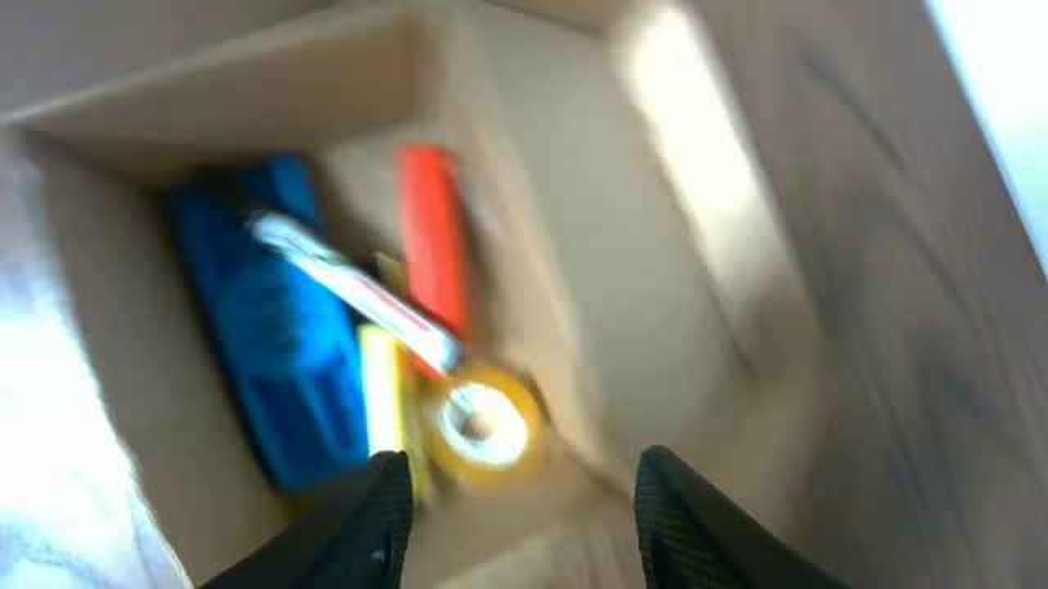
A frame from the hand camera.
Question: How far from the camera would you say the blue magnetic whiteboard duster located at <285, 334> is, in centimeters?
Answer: 23.3 cm.

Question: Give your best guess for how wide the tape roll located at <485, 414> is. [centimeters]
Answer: 5.6 cm.

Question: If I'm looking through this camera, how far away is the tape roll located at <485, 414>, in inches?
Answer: 10.1 in.

